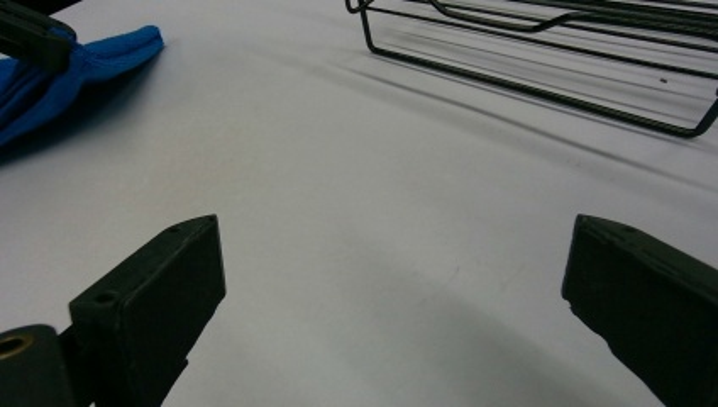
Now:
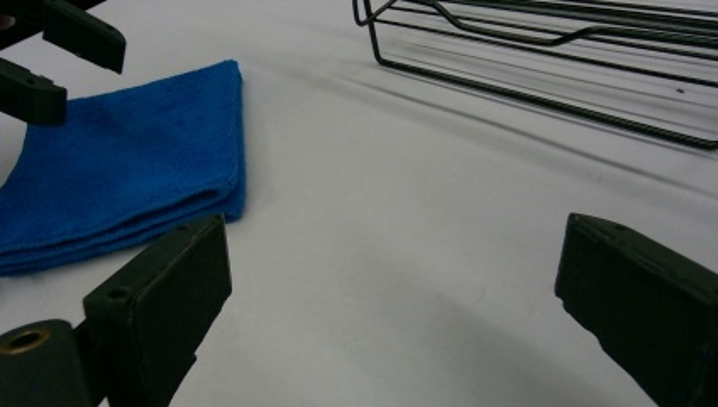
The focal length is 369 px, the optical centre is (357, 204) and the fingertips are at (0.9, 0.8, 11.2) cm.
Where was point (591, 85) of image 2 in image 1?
[577, 74]
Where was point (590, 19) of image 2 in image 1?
[571, 7]
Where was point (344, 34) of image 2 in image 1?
[340, 24]
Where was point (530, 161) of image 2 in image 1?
[513, 148]
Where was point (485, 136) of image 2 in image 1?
[471, 123]
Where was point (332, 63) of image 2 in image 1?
[326, 51]
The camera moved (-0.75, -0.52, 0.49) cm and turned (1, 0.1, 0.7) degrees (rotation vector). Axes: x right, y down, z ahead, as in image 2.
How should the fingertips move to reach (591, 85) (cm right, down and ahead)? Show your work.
Same point in image 1: (577, 74)
Lens distortion: small
With the camera's turn undone = (577, 74) rotated by (-1, -0.1, -0.7) degrees = (573, 79)
Shift in x = 573 - 591 = -18 px
Pixels from centre = 573 - 357 = 216 px
Depth = (focal length * move right - pixels from centre * move ahead) / shift = (369 * (-0.75) - 216 * 0.49) / (-18) = (-276.75 - 105.84) / (-18) = -382.59 / (-18) = 21.3 cm
Right of the camera ≈ 13.7 cm
Down from the camera ≈ -6.9 cm
Offset = (right, down, depth) - fingertips = (13.7, -6.9, 21.3) - (0.9, 0.8, 11.2) = (12.8, -7.7, 10.1) cm
Between the fingers? no
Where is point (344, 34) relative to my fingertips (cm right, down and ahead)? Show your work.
Same point in image 1: (340, 24)
Lens distortion: small
With the camera's turn undone = (340, 24) rotated by (-1, -0.1, -0.7) degrees = (337, 32)
Shift in x = 337 - 344 = -7 px, too small to triangulate
Estimated depth ≈ 30.5 cm
Right of the camera = (x - centre x) * depth / focal length = (344 - 357) * 30.5 / 369 = -1.1 cm
Down from the camera = (y - centre y) * depth / focal length = (34 - 204) * 30.5 / 369 = -14.1 cm
Offset = (right, down, depth) - fingertips = (-1.1, -14.1, 30.5) - (0.9, 0.8, 11.2) = (-2.0, -14.9, 19.3) cm
Between the fingers? no
